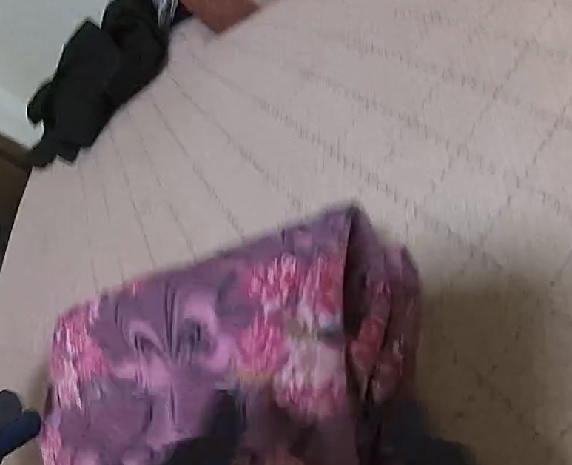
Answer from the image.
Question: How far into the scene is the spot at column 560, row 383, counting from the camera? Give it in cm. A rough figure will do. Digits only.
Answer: 11

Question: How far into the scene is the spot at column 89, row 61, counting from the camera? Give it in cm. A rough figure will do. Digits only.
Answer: 49

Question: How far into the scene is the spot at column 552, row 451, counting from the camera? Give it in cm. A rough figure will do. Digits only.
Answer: 10

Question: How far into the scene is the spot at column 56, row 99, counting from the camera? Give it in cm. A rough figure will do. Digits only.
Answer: 52

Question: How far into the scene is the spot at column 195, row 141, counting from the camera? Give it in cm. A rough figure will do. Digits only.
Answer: 35

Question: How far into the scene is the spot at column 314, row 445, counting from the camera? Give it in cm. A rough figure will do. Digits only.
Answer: 11

